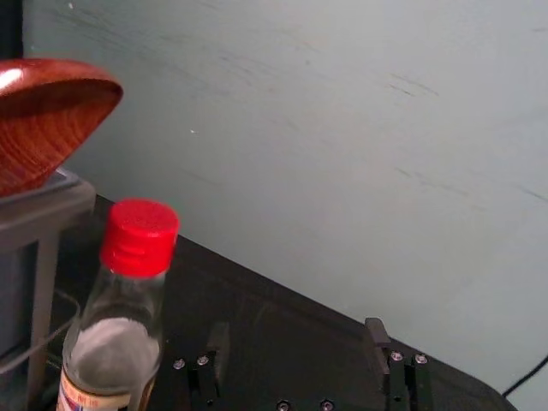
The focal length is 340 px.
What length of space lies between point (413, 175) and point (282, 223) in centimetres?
27.9

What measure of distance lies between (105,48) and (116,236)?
0.725 metres

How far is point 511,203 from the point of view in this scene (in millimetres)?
581

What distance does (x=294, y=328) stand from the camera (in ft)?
1.159

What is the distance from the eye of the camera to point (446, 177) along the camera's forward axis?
598mm

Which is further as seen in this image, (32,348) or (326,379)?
(326,379)

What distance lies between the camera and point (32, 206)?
134 millimetres

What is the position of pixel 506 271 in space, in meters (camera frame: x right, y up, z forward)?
(0.437, -0.121, 0.626)

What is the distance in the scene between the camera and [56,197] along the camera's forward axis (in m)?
0.145

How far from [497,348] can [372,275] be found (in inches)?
11.67

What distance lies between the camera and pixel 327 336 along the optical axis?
359mm

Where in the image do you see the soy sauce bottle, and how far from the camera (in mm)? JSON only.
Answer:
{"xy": [116, 351], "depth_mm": 164}

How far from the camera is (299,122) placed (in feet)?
2.101

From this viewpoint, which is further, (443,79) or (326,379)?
(443,79)

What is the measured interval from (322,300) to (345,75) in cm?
47.9

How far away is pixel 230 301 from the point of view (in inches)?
14.02

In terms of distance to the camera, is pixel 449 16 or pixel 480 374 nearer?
pixel 449 16

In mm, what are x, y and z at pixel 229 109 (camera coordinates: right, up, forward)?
(-88, 194, 672)
